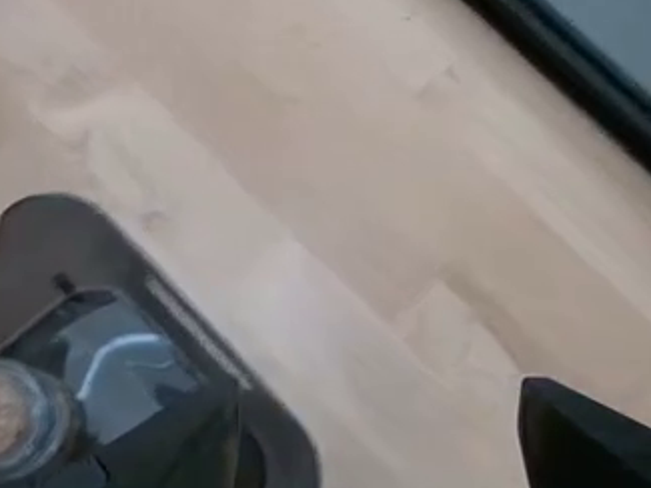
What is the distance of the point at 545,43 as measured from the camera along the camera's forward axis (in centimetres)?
33.5

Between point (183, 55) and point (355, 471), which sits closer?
point (355, 471)

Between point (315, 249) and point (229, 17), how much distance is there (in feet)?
0.420

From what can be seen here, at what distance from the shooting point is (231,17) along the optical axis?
334 millimetres

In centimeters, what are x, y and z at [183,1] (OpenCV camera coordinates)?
(-7.1, -12.1, 33.3)

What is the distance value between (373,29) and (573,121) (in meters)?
0.114

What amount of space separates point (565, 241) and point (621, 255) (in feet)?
0.096

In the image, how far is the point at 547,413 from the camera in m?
0.092

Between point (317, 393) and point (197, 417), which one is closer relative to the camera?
point (197, 417)

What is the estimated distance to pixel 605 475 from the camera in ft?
0.250

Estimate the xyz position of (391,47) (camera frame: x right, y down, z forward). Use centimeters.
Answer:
(3.4, -10.0, 34.0)

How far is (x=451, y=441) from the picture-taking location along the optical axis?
0.927 ft

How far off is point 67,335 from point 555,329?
21.8cm

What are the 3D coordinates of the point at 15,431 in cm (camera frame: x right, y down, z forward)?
(-10.0, 6.0, 20.3)

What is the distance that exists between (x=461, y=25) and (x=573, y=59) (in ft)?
0.197

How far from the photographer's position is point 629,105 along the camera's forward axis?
1.083ft

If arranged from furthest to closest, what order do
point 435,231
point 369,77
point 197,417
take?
1. point 369,77
2. point 435,231
3. point 197,417

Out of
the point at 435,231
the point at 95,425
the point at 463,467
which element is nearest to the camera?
the point at 95,425

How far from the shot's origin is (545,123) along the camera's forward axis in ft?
1.111

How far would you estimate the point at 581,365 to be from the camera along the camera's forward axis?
301 mm

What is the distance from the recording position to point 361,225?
308 mm

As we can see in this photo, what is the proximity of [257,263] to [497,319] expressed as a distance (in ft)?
0.376

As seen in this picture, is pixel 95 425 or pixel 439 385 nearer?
pixel 95 425
